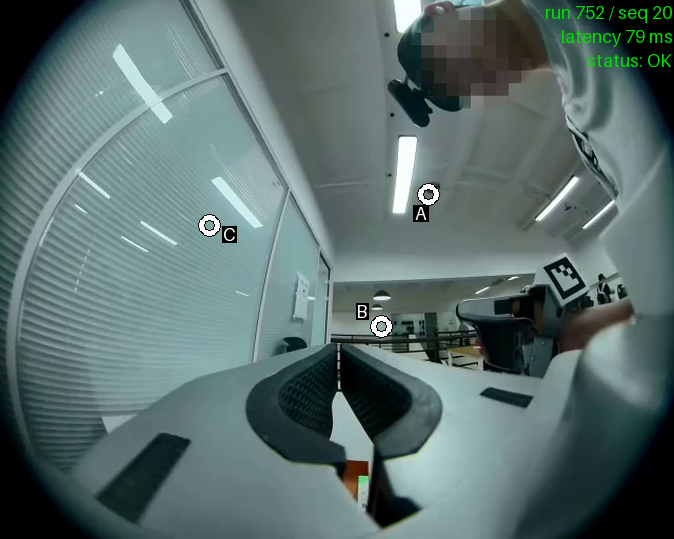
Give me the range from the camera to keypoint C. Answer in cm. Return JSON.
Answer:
{"result_cm": 64}
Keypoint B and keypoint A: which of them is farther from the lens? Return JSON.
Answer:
{"result": "keypoint B"}
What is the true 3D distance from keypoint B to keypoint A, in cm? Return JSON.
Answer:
{"result_cm": 520}
